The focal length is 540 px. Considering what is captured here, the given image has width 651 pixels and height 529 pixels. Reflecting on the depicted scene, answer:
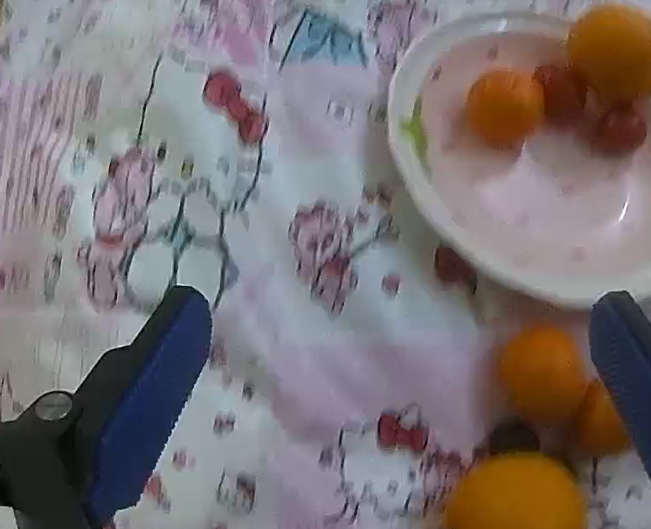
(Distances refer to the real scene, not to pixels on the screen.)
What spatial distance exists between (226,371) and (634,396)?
181 mm

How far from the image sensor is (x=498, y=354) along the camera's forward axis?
0.810 ft

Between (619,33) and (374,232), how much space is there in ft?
0.576

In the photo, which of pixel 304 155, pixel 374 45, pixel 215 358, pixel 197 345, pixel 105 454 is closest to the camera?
pixel 105 454

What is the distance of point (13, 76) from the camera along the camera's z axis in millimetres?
294

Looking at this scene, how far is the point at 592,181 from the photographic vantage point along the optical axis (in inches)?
11.06

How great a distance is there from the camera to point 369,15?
306 millimetres

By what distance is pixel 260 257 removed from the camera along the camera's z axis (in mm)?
249

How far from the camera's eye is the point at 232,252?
0.243 metres

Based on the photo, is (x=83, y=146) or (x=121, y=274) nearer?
(x=121, y=274)

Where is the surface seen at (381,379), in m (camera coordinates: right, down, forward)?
(0.024, 0.053, 0.242)

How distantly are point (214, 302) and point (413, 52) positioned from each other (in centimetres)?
17.2

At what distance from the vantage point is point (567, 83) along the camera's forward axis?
27.7 centimetres

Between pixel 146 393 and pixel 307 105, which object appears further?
pixel 307 105

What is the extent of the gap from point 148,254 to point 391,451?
0.141 m

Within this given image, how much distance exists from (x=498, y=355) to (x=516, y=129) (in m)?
0.120

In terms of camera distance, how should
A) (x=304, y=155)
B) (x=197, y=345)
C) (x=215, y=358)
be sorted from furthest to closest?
(x=304, y=155) > (x=215, y=358) > (x=197, y=345)

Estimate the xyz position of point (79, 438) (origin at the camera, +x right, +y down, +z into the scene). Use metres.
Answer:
(-0.039, 0.029, 0.076)

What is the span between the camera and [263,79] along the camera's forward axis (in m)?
0.288

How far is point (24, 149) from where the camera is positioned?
29.5 centimetres

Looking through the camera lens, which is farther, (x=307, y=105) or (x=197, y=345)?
(x=307, y=105)

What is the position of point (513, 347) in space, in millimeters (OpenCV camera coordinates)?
(82, 39, 229)

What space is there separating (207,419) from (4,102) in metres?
0.234
